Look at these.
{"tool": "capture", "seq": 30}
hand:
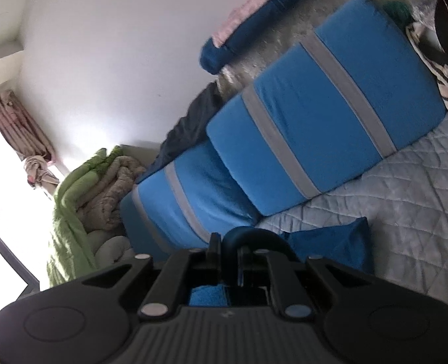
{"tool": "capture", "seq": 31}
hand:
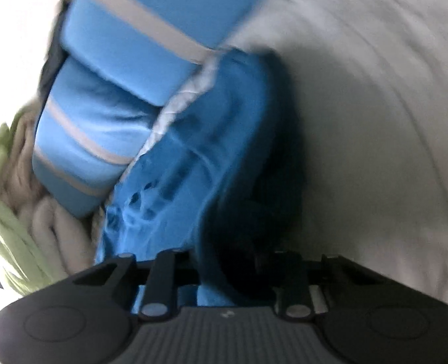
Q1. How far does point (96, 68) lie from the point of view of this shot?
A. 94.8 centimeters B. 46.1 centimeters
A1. B

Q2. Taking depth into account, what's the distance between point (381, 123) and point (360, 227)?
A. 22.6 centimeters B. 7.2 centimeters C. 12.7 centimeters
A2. B

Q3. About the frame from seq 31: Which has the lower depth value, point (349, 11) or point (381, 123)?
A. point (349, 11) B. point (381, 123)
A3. B

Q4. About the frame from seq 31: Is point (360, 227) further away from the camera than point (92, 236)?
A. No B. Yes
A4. A

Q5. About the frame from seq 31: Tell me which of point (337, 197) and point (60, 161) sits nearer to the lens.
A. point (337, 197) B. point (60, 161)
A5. A

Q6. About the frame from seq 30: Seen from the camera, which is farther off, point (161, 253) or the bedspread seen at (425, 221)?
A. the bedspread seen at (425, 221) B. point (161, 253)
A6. B

